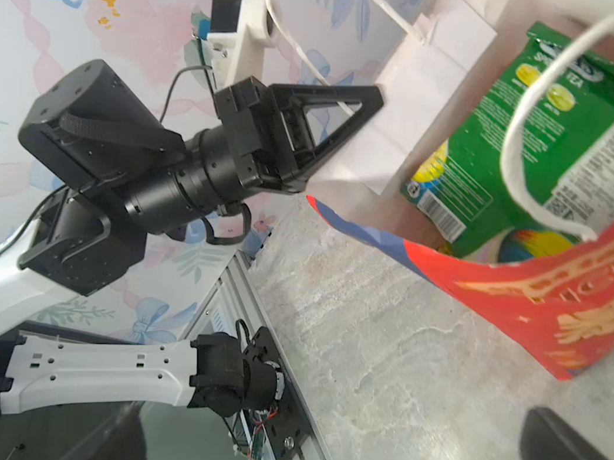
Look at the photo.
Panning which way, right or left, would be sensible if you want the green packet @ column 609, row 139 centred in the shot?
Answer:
Right
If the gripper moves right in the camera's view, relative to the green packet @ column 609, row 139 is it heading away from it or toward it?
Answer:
Toward it
